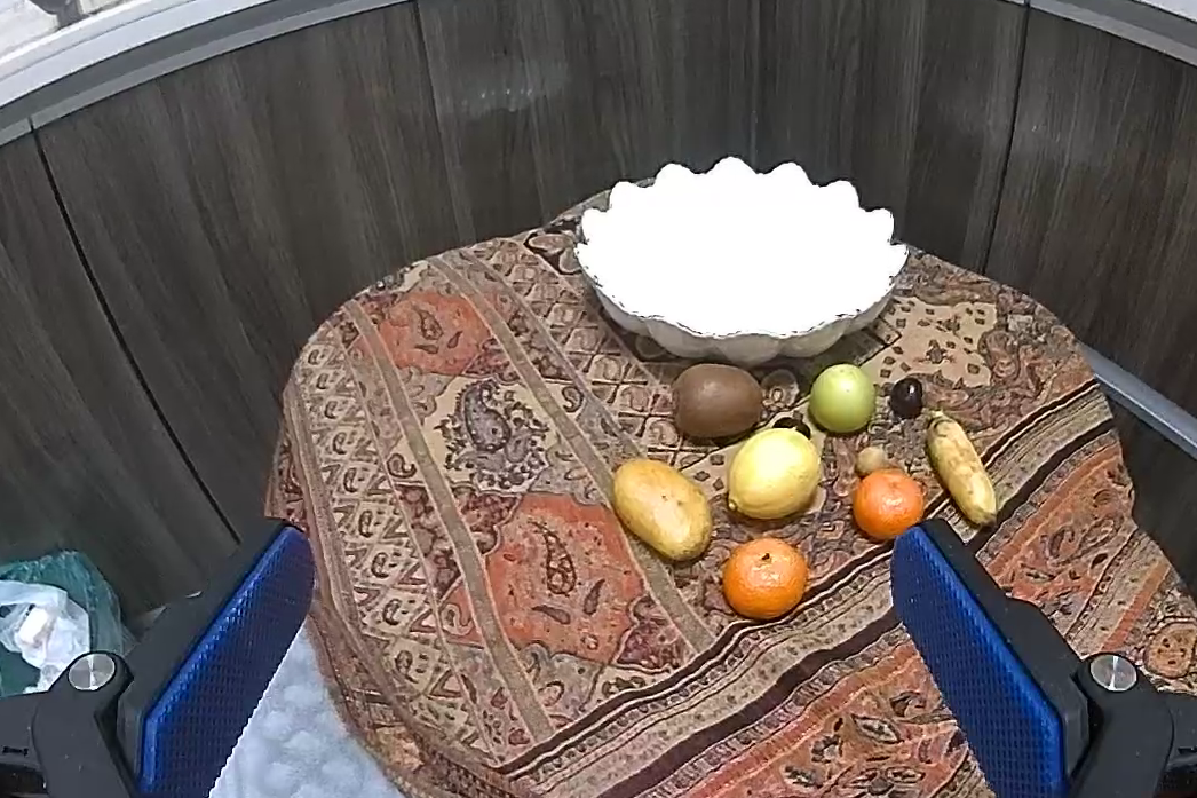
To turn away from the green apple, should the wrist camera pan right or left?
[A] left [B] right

A

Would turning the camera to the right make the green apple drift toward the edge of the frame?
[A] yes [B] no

B

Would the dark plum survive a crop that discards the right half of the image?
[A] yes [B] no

B

